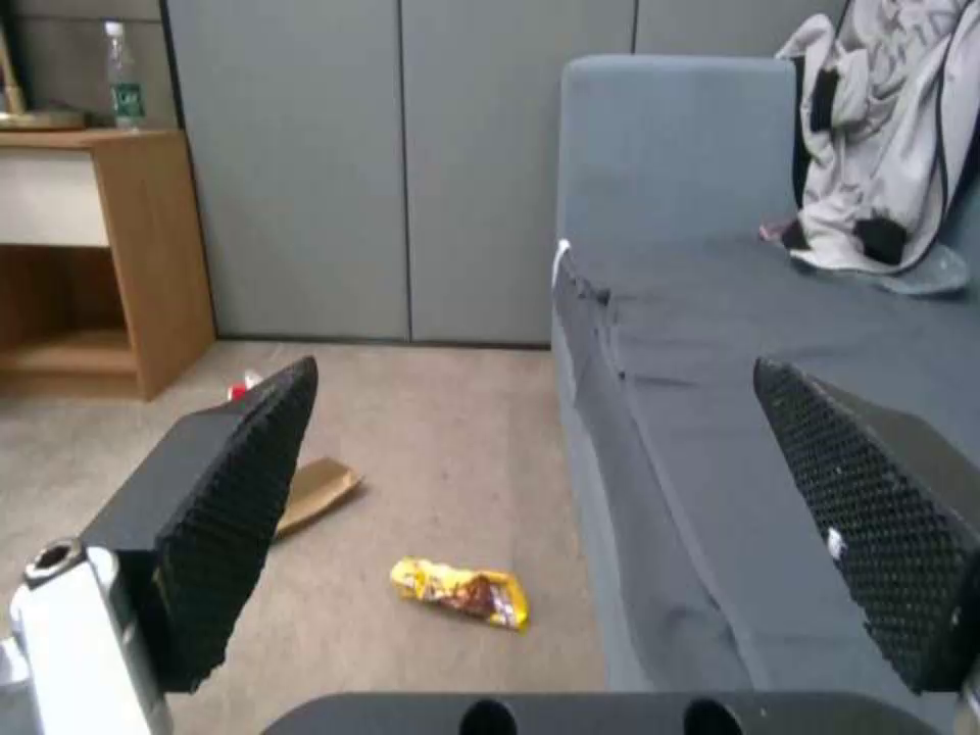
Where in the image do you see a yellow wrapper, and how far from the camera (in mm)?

459,592, 699 millimeters

